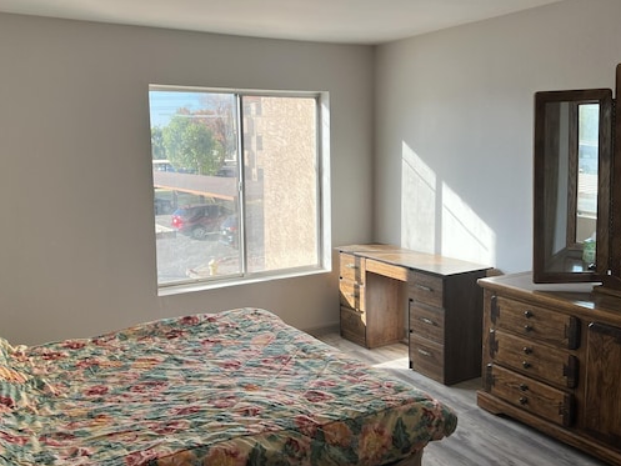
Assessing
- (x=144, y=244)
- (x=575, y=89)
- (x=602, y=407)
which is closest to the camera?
(x=602, y=407)

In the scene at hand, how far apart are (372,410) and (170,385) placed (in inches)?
34.9

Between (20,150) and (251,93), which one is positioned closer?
(20,150)

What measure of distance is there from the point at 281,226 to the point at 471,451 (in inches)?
96.6

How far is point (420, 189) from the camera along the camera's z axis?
4.70 meters

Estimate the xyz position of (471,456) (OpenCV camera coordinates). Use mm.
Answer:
(838, 1163, 3047)

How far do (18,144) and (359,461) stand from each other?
2.92m

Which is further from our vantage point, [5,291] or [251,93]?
[251,93]

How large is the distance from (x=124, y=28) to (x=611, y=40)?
122 inches

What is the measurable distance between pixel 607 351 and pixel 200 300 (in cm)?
279

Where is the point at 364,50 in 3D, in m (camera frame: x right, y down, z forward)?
(0.47, -1.61, 4.98)

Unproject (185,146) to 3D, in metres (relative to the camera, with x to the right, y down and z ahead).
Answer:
(-0.97, -0.67, 4.36)

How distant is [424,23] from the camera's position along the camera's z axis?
404 cm

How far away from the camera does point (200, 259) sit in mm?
4571

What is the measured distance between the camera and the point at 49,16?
3612 mm

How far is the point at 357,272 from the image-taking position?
4.68 m

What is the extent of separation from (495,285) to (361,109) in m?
2.25

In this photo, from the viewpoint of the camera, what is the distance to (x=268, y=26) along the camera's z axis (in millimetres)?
4010

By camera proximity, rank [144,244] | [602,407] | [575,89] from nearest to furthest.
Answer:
[602,407]
[575,89]
[144,244]

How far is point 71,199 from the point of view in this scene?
12.6ft

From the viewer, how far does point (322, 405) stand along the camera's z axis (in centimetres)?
224

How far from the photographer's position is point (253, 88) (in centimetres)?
447

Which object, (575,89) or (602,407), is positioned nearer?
(602,407)
